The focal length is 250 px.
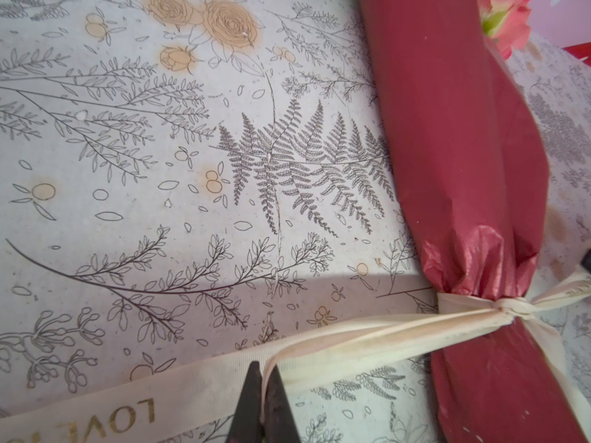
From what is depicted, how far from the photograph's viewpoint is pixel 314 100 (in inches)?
7.78

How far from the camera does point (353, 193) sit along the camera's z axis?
7.32 inches

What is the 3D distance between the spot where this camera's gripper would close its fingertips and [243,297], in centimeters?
4.3

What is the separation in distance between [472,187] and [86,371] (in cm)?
22.7

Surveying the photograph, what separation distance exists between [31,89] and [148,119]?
0.054 m

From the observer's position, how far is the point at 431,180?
179 mm

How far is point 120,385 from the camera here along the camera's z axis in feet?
0.305

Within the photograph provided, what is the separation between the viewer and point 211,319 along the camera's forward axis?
0.117 meters

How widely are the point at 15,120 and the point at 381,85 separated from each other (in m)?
0.238

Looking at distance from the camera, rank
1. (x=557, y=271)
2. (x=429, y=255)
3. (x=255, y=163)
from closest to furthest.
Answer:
(x=255, y=163) < (x=429, y=255) < (x=557, y=271)

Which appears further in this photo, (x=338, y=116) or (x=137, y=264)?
(x=338, y=116)

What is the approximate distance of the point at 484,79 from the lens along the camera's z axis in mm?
186

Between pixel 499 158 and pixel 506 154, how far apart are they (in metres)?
0.016

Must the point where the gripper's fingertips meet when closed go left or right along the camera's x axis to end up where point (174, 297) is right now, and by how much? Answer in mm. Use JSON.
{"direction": "left", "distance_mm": 46}

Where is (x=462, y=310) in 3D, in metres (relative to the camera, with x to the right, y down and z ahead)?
(0.101, 0.052, 0.165)

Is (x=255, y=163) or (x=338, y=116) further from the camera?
(x=338, y=116)

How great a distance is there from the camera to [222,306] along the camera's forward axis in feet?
0.398

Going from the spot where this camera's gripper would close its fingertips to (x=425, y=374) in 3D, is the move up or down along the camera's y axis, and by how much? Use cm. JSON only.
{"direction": "down", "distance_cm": 3.7}

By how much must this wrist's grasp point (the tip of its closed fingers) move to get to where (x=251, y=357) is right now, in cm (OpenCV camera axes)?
(-0.9, 0.9, 2.9)

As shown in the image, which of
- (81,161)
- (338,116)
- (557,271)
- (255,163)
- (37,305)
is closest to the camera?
(37,305)

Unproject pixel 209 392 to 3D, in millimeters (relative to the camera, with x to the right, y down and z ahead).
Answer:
(-40, 74, 107)

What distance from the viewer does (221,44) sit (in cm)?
17.3

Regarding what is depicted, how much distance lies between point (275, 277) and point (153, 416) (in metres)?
0.081

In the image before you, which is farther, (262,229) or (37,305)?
(262,229)

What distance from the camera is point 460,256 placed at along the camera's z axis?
16.8 centimetres

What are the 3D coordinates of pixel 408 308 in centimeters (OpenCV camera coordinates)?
(7.5, 5.5, 17.6)

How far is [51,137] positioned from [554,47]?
717 mm
